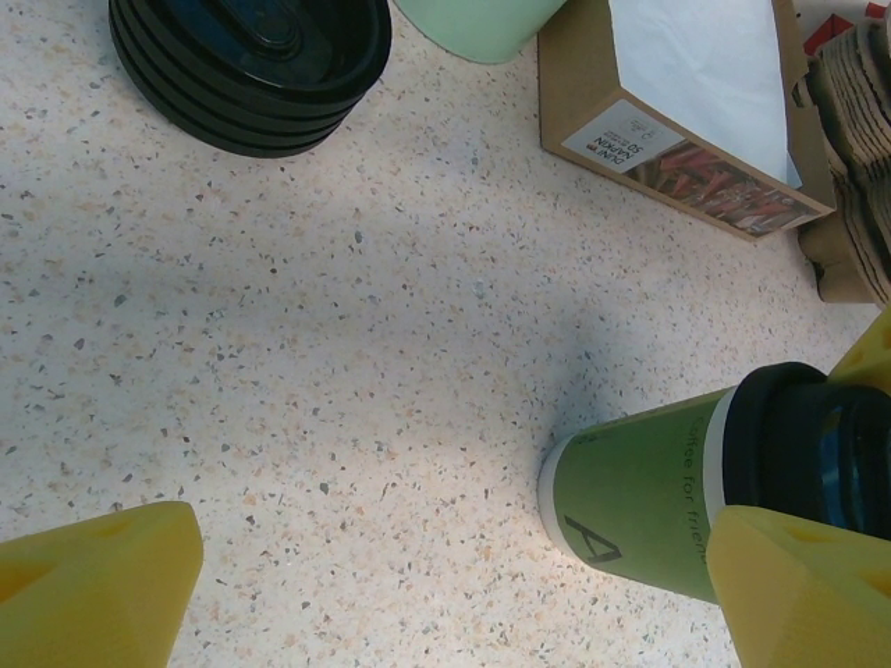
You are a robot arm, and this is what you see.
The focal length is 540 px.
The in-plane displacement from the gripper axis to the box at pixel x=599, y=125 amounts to 7.7 cm right and 4.0 cm up.
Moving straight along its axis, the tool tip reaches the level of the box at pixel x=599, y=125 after 24.2 cm.
